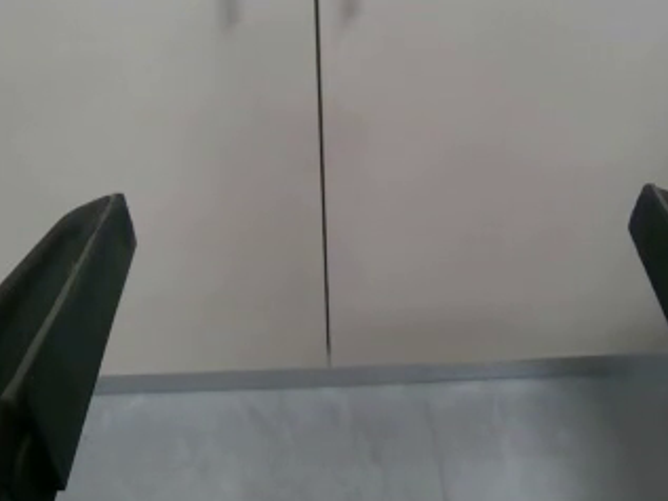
1. Let me know the depth of point (591, 434).
around 778 millimeters
2. If I'm looking through this camera, how far away is point (475, 281)?
around 649 millimeters
3. Report the depth value at point (409, 348).
around 715 millimeters
4. How far does the camera sit from point (293, 321)?
around 671 millimeters
5. depth from camera for point (487, 276)
around 646 millimeters
6. Would you say point (76, 49) lies more than 800 millimeters from where the camera is? Reply YES or NO.
NO
7. How far does point (475, 281) sit from point (591, 434)?
around 274 millimeters
